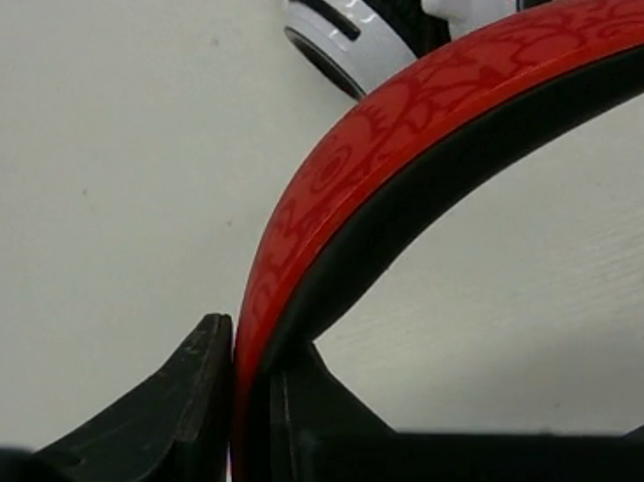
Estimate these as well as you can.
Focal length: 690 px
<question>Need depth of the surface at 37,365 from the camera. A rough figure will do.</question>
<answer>48 cm</answer>
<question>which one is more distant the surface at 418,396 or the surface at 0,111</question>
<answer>the surface at 0,111</answer>
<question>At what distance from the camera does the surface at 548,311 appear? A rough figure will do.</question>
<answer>37 cm</answer>
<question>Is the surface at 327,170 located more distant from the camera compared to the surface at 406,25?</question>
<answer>no</answer>
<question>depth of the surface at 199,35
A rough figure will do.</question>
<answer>48 cm</answer>
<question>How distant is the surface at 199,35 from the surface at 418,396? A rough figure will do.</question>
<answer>29 cm</answer>
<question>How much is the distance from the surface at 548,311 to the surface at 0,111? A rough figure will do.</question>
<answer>43 cm</answer>
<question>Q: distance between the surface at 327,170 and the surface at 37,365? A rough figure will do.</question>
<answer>43 cm</answer>
